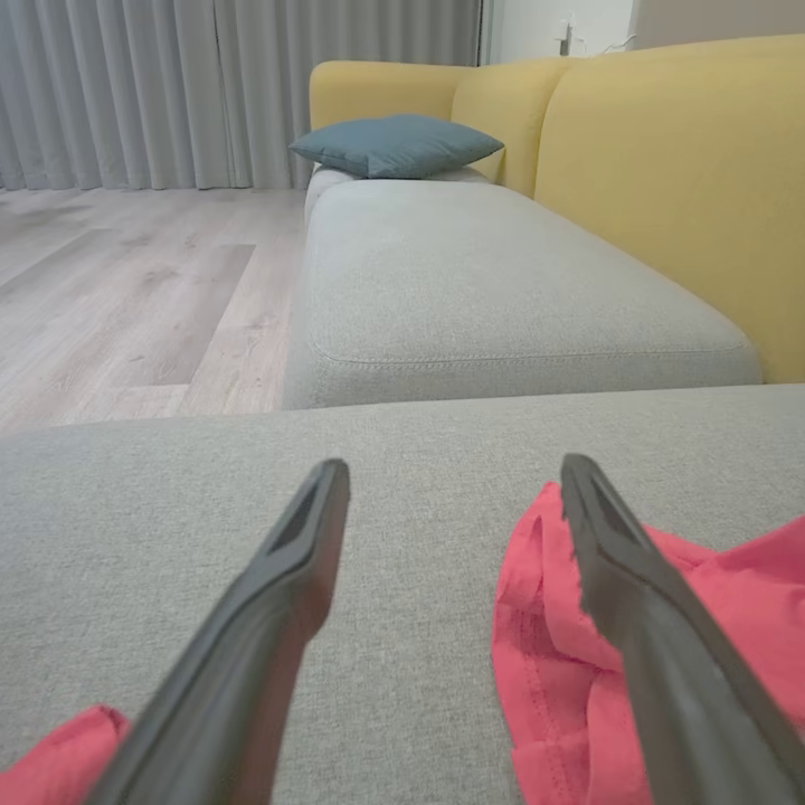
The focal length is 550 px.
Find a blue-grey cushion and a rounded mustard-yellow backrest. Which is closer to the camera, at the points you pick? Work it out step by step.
Blue-grey cushion: pixel (395, 144), depth ≈ 151.5 cm
Rounded mustard-yellow backrest: pixel (799, 201), depth ≈ 63.7 cm
Depths: 63.7 < 151.5
Closer to the camera: rounded mustard-yellow backrest
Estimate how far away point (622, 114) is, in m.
1.048
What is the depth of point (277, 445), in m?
0.353
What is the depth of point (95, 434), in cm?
36.9
